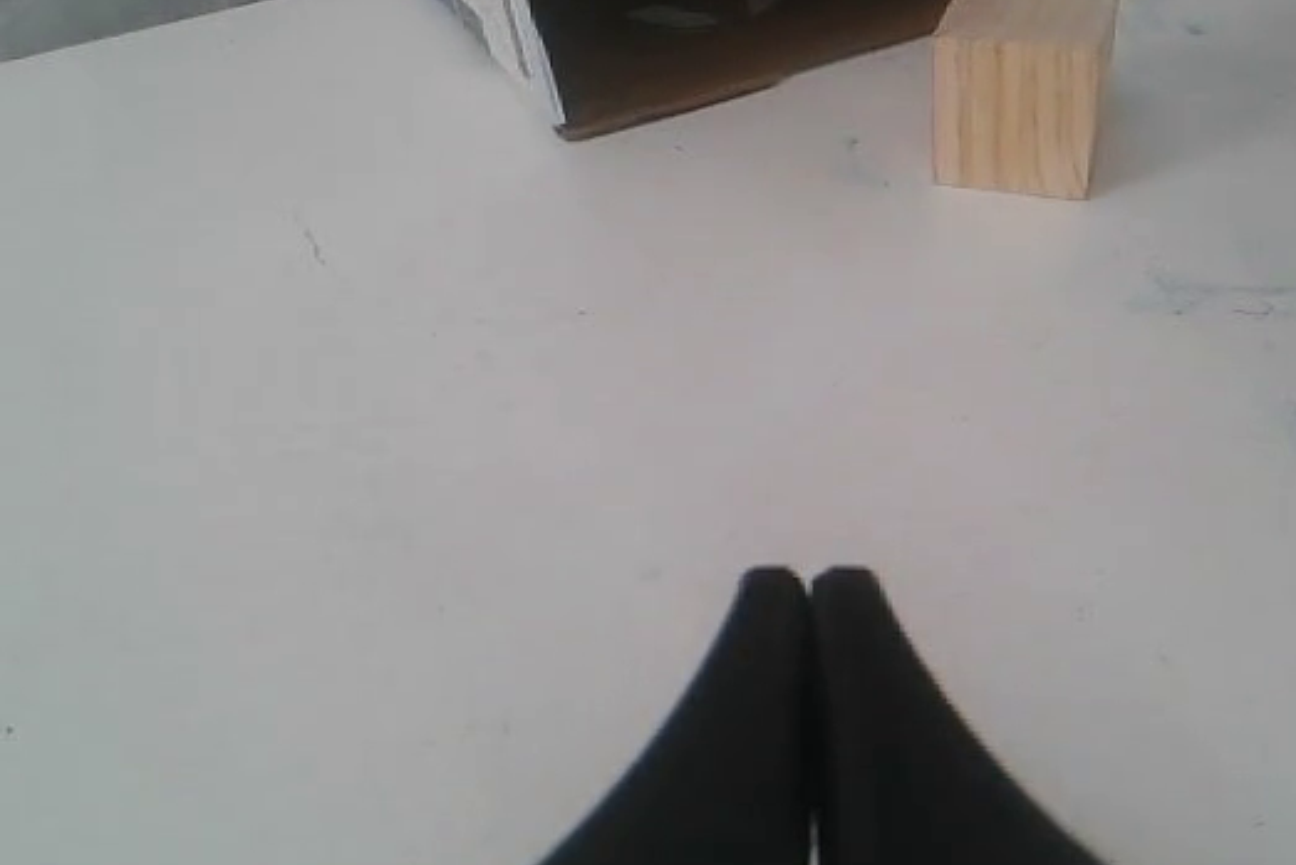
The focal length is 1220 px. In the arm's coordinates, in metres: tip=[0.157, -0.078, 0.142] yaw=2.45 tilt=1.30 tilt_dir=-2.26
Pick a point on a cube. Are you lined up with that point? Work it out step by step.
Cube: pixel (1022, 40)
Where the gripper would land if lowered vertically: below the image
Gap right in the image ≈ 0.081 m
Gap up in the image ≈ 0.330 m
Image right, in the arm's axes = (cos(yaw), sin(yaw)) = (cos(2.45), sin(2.45)) = (-0.770, 0.638)
Image up, in the arm's axes = (-sin(yaw), cos(yaw)) = (-0.638, -0.770)
Move = gap right × image right + gap up × image up = 0.081 × (-0.770, 0.638) + 0.330 × (-0.638, -0.770) = (-0.273, -0.202) m
New position = tip + move = (0.157, -0.078) + (-0.273, -0.202) = (-0.116, -0.280) m
Distance to move = √((-0.273)² + (-0.202)²) = 0.340 m
Lined up (within 0.02 m)? 0.340 ≥ 0.02, so no
